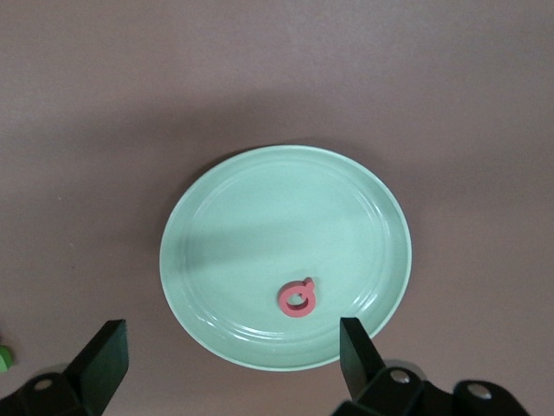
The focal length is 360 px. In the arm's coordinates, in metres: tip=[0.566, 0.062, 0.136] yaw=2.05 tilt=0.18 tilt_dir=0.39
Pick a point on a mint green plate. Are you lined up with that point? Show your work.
Mint green plate: pixel (264, 220)
Where the gripper would land: (244, 219)
Error right in the image ≈ 0.016 m
Error up in the image ≈ -0.002 m
Image right, in the arm's axes = (cos(yaw), sin(yaw)) = (cos(2.05), sin(2.05)) = (-0.461, 0.887)
Image up, in the arm's axes = (-sin(yaw), cos(yaw)) = (-0.887, -0.461)
Move = error right × image right + error up × image up = 0.016 × (-0.461, 0.887) + (-0.002) × (-0.887, -0.461) = (-0.006, 0.015) m
Target = tip + move = (0.566, 0.062) + (-0.006, 0.015) = (0.560, 0.077) m
Distance to move = √((-0.006)² + 0.015²) = 0.016 m
Lined up (within 0.02 m)? 0.016 < 0.02, so yes
